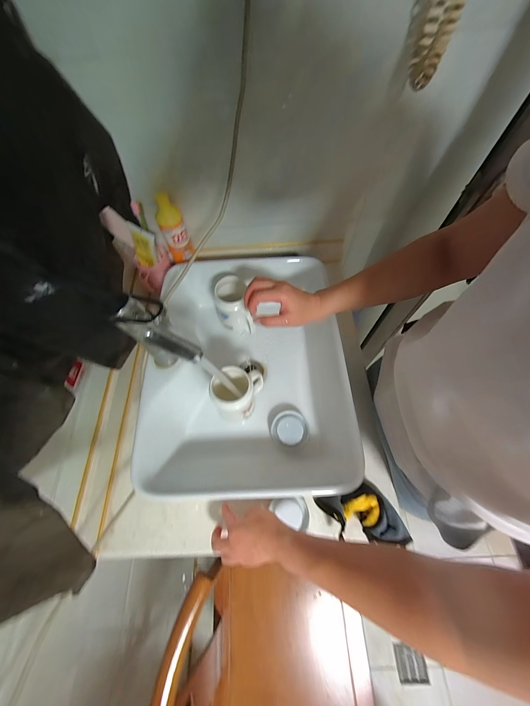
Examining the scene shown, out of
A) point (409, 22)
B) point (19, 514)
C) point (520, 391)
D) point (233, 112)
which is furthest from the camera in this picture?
point (233, 112)

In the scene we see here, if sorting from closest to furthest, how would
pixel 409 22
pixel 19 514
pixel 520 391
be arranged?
pixel 520 391
pixel 19 514
pixel 409 22

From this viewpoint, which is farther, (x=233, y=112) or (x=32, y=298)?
(x=233, y=112)

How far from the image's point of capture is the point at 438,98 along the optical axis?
42.9cm

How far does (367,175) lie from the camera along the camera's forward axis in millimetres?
570

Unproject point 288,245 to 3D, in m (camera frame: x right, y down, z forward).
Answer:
(0.067, -0.305, 0.701)

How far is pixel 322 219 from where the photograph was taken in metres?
0.65

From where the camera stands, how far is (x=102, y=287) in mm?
496

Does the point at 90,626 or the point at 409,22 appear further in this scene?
the point at 90,626

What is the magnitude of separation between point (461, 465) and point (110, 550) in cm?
57.0

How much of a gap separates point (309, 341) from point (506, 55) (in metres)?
0.56

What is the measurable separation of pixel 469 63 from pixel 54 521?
2.865ft

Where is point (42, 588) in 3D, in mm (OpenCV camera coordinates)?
(-216, 228, 247)

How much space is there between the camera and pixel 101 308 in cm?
35.9

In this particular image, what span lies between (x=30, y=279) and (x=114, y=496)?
1.353 feet

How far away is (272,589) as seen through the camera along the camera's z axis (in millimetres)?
717

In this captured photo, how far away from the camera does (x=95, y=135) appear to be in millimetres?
416

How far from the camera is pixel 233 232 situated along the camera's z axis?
0.66 meters

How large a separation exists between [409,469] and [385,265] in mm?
313

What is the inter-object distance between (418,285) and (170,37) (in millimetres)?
585

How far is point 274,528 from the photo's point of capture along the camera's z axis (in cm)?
38.0

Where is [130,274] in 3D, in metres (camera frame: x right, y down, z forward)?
(-0.349, -0.207, 0.643)

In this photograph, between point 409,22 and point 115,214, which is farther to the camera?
point 115,214
